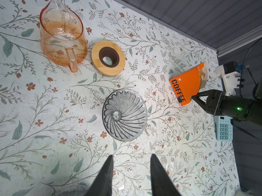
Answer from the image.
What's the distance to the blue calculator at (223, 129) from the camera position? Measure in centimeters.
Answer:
51.2
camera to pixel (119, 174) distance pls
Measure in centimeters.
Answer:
29.7
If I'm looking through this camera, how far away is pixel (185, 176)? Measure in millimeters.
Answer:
391
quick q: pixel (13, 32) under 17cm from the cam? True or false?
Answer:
false
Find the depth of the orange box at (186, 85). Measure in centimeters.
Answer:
39.2
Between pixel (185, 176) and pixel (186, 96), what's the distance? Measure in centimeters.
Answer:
26.8
